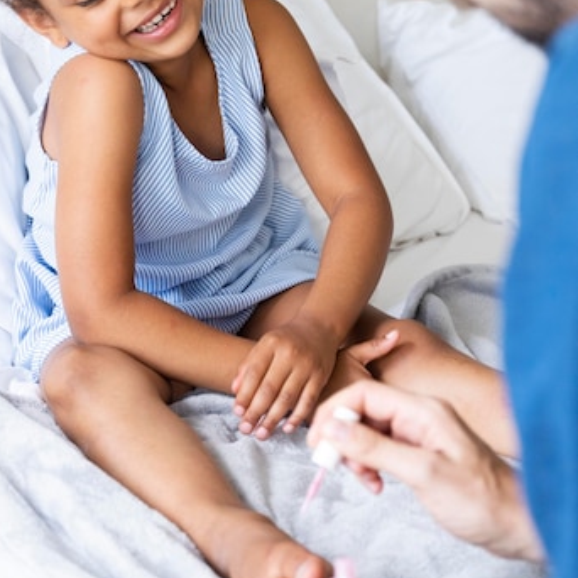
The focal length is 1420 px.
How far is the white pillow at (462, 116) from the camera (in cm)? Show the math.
Opposite edges: (483, 12), (484, 217)
Actual size: about 31.8 cm
Size in pixels = sqrt((484 - 483)^2 + (217 - 12)^2) = 205 px
Distance = focal length * actual size / size in pixels = 1420 * 31.8 / 205 = 220.3 cm
